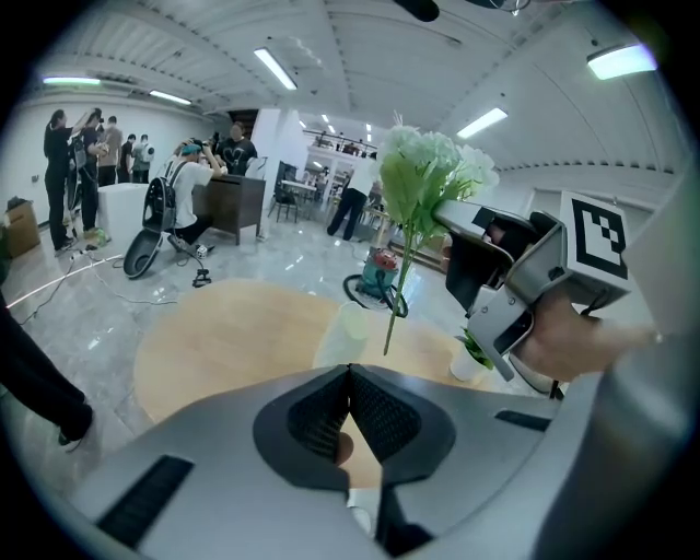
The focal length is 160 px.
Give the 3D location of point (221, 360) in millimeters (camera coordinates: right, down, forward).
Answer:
(-260, 158, 271)

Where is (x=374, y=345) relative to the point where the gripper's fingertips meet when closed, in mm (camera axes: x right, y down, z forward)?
(66, 127, 352)

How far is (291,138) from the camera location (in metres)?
3.590

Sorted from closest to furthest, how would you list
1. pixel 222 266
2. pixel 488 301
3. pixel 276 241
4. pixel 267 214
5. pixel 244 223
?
pixel 488 301 < pixel 222 266 < pixel 244 223 < pixel 276 241 < pixel 267 214

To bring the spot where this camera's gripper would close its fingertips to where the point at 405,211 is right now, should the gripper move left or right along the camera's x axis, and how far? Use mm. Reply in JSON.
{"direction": "right", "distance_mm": 60}

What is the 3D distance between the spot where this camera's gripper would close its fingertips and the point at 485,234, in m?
0.146

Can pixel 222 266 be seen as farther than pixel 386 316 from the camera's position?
Yes

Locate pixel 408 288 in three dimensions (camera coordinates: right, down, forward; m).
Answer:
(0.796, 0.071, 2.150)

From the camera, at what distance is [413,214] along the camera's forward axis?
0.186m

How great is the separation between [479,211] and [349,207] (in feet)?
10.102

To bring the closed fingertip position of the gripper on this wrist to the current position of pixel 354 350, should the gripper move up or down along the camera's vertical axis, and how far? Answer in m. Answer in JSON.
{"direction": "down", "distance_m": 0.042}

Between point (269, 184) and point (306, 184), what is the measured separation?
97.5cm

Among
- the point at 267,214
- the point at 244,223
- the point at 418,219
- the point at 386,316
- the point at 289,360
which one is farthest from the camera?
the point at 267,214

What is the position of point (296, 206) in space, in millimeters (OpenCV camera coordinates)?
(-1053, -1556, 3098)

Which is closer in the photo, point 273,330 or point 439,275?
point 273,330

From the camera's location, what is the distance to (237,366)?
0.276m

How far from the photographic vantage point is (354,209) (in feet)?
9.532

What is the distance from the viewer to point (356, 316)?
0.230 metres

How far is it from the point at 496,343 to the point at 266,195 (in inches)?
187.56

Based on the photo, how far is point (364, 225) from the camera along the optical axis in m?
3.806

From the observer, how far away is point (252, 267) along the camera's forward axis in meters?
1.426

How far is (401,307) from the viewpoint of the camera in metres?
1.607

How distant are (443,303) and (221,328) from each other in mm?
2385

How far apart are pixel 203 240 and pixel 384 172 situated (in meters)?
2.224

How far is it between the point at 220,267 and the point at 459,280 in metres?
1.666

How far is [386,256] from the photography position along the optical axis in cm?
148.3

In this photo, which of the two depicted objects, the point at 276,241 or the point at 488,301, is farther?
the point at 276,241
